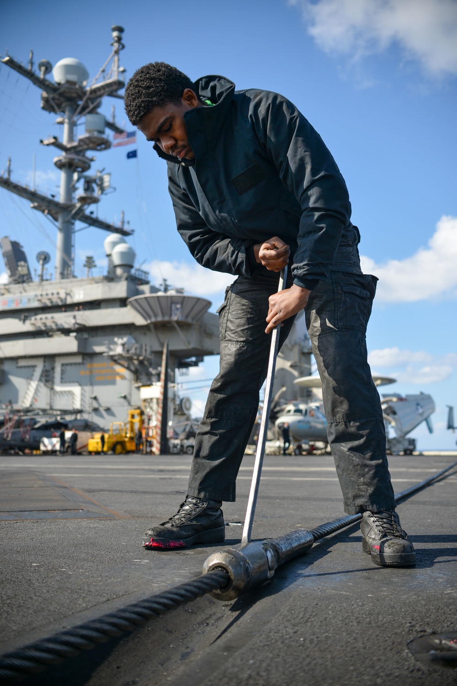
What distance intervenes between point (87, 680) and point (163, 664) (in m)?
0.12

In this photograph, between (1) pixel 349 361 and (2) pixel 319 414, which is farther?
(2) pixel 319 414

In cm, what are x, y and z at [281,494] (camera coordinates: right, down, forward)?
(38, 109, 381)

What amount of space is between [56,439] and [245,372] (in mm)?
26387

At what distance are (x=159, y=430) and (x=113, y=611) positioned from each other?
1014 inches

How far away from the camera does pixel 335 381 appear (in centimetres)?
189

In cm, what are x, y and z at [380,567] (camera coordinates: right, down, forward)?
(43, 64, 151)

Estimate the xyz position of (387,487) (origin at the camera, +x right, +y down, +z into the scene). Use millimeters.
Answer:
(551, 500, 1836)

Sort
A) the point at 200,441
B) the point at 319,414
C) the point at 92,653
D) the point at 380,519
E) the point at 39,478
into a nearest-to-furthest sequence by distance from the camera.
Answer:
the point at 92,653
the point at 380,519
the point at 200,441
the point at 39,478
the point at 319,414

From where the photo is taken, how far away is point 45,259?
40562 millimetres

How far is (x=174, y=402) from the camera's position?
105 ft

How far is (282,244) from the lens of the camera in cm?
200

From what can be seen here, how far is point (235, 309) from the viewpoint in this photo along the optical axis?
2197mm

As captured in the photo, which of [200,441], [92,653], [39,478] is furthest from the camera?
[39,478]

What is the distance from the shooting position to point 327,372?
191cm

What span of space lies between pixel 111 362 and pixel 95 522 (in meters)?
33.2

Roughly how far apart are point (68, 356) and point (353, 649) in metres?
36.6

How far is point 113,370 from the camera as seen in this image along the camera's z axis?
34.5 m

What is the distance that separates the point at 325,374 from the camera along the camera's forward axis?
1.93 metres

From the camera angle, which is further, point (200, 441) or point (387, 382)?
point (387, 382)

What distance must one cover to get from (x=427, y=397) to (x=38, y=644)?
36258 millimetres

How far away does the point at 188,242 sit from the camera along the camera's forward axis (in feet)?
8.07

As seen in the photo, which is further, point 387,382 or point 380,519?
point 387,382
